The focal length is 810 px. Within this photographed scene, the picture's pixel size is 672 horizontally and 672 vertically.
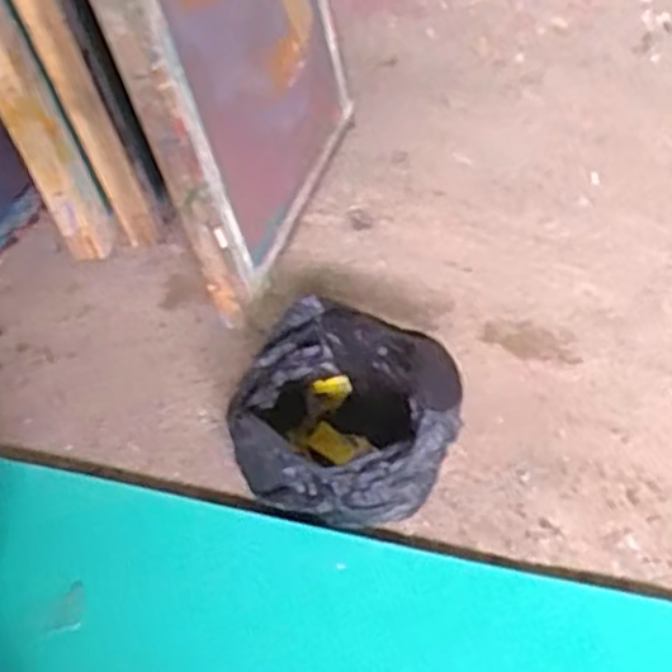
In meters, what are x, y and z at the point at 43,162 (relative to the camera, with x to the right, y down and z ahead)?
(-0.274, -0.162, 0.731)

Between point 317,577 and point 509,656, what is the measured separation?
144 millimetres

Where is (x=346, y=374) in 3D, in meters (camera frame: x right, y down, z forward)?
(0.009, 0.033, 0.741)

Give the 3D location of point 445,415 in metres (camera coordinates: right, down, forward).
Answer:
(0.074, 0.053, 0.575)

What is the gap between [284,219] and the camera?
82.2 centimetres

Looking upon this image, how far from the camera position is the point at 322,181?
899 mm

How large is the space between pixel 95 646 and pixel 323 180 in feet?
1.72

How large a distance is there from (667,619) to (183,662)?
0.35m

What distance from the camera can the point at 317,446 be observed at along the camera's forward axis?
68.2 cm

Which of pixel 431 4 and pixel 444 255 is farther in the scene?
pixel 431 4

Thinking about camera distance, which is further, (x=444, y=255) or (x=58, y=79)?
(x=444, y=255)

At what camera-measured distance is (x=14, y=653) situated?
57.6 cm

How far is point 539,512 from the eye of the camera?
0.69 m

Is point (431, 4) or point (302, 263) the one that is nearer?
point (302, 263)

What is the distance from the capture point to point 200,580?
0.63 m

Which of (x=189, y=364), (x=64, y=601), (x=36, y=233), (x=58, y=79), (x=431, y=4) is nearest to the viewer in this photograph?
(x=64, y=601)

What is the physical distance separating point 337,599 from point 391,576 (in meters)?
0.04

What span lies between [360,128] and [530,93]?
236 mm

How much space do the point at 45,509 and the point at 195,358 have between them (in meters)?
0.19

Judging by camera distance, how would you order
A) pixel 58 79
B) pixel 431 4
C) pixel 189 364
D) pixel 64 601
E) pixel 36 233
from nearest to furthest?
pixel 64 601 < pixel 58 79 < pixel 189 364 < pixel 36 233 < pixel 431 4

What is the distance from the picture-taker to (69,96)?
0.70 metres

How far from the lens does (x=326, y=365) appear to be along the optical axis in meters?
0.74

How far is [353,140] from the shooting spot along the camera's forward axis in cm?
94.9
